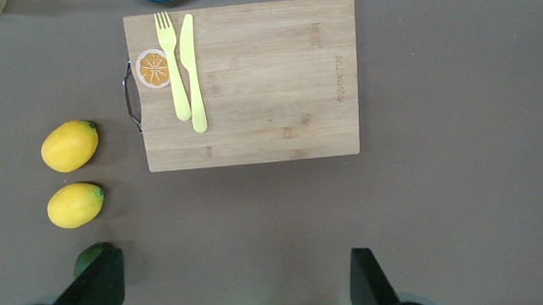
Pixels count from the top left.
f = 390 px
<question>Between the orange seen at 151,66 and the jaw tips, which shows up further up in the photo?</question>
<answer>the orange seen at 151,66</answer>
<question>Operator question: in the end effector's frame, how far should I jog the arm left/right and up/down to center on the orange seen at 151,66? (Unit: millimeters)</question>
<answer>left by 150 mm, up by 92 mm</answer>
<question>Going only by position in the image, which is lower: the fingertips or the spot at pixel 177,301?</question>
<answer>the spot at pixel 177,301</answer>
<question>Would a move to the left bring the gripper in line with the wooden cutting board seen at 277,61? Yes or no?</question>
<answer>no</answer>
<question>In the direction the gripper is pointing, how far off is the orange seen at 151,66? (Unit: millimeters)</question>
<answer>roughly 404 mm</answer>
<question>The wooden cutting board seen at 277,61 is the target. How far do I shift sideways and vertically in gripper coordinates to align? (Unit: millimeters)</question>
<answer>right by 32 mm, up by 99 mm</answer>
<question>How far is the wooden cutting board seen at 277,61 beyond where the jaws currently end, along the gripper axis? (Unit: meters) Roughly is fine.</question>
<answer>roughly 0.41 m</answer>
